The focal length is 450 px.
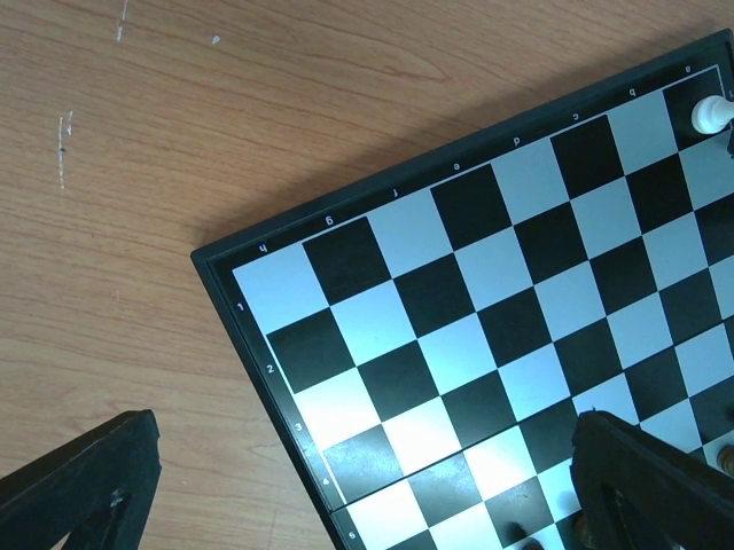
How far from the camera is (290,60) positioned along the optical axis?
20.5cm

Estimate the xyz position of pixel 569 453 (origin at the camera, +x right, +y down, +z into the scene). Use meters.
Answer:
(0.109, 0.093, 0.234)

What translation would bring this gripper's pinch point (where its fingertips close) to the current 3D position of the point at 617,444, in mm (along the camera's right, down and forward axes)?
(44, -5, -18)

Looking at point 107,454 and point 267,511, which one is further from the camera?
point 267,511

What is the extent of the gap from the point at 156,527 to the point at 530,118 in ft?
0.889

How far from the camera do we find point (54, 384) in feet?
0.680

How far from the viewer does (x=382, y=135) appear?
0.215m

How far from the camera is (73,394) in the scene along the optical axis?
209mm

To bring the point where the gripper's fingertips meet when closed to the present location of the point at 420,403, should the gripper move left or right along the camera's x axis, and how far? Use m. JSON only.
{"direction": "right", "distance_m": 0.027}

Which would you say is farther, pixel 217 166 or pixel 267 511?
pixel 267 511

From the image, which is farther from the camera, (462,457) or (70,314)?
(462,457)

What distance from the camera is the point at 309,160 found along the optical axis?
21.2 centimetres

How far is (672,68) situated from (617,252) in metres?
0.092

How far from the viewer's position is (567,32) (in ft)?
0.728

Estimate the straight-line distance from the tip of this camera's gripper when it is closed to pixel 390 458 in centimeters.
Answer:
13.7

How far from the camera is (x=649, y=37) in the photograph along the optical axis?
0.750 feet

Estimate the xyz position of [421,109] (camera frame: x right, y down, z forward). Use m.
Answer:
(0.028, -0.081, 0.216)

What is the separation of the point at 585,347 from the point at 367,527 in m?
0.143

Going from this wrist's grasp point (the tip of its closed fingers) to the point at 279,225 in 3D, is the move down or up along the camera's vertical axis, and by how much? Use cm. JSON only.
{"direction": "up", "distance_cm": 5.7}

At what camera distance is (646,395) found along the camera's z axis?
237 millimetres

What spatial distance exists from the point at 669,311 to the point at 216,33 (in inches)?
10.28

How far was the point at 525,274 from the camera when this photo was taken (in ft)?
0.712

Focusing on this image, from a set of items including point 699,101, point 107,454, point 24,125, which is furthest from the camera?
point 699,101

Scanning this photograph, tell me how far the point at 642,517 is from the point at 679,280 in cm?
19.6

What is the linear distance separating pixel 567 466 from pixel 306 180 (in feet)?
0.656

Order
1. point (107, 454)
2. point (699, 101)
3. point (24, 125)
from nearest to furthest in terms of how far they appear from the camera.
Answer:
point (107, 454) < point (24, 125) < point (699, 101)

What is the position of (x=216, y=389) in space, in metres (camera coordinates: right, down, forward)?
(-0.072, 0.055, 0.219)
